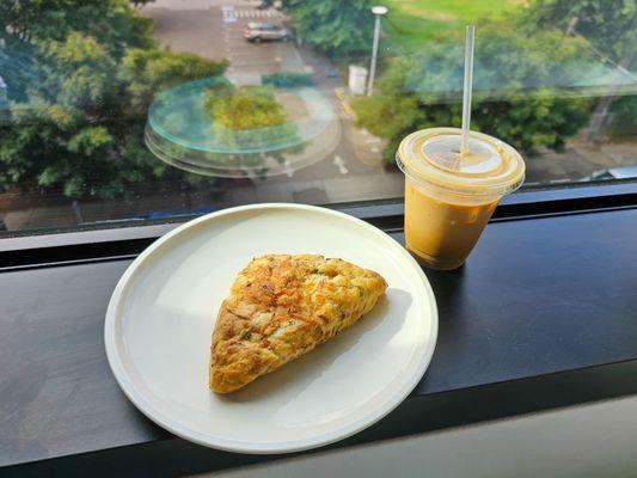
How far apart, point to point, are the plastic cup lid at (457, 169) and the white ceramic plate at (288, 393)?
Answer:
Estimated: 20.2cm.
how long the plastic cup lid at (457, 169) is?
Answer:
Probably 9.4cm.
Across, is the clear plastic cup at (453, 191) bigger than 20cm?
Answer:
nope
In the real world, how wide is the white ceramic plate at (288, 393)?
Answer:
Looks like 22.7cm.
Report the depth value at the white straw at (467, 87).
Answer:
Close to 53.0cm.
